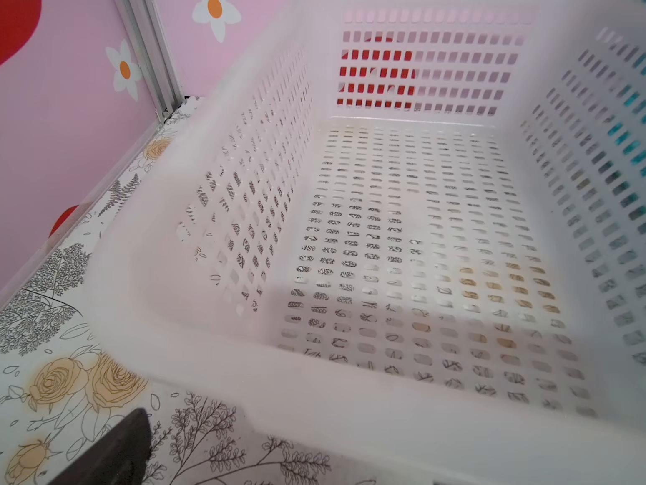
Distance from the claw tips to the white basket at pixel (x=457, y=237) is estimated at one hundred eighty-seven millimetres.
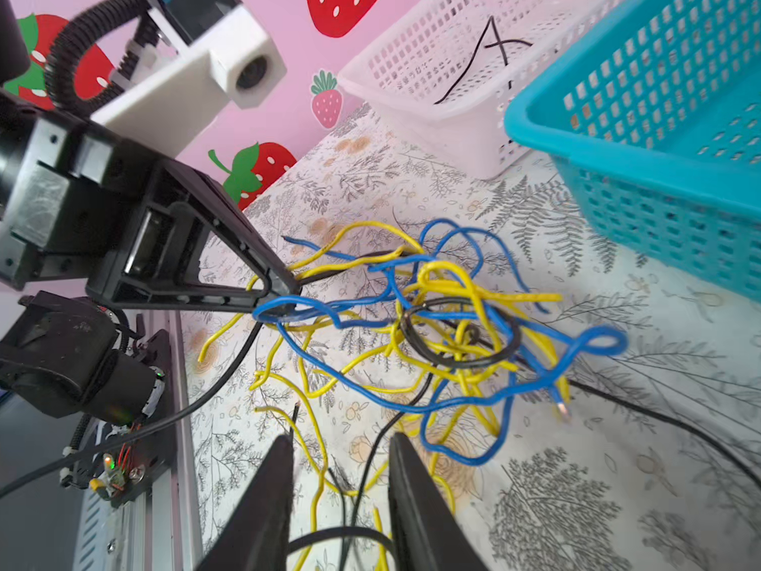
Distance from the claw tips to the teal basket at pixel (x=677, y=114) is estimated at three hundred twenty-three millimetres.
